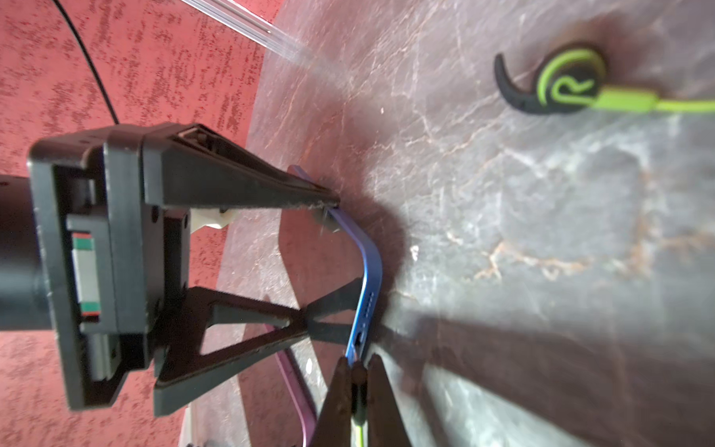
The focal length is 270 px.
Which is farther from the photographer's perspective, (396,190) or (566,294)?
(396,190)

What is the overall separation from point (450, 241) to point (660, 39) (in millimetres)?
66

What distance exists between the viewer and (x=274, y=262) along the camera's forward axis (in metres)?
0.26

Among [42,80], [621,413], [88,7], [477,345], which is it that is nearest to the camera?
[621,413]

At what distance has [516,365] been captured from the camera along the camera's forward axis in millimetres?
71

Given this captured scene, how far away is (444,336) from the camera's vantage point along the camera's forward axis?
9.0 cm

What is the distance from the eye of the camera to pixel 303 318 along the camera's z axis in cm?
16.4

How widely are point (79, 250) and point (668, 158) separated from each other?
0.16 m

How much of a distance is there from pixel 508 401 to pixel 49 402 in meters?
0.73

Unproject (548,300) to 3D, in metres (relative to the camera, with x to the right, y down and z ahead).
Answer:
(0.048, 0.018, 0.068)

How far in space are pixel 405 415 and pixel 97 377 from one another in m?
0.12

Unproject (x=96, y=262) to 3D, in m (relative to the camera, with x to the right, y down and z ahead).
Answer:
(-0.086, 0.012, 0.086)

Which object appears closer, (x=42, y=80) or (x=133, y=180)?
(x=133, y=180)

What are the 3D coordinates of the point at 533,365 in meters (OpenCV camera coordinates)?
(0.045, 0.033, 0.068)

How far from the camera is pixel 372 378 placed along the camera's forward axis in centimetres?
8.2

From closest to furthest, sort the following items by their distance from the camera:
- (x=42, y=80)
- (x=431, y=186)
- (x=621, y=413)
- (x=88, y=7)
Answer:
(x=621, y=413) → (x=431, y=186) → (x=42, y=80) → (x=88, y=7)

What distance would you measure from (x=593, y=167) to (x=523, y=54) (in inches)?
1.70

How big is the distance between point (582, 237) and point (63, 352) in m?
0.17

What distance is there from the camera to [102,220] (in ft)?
0.27

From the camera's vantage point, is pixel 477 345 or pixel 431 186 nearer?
pixel 477 345

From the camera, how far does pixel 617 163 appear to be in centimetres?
6.2

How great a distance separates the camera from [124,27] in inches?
19.67

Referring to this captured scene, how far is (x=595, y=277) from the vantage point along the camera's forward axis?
62 mm
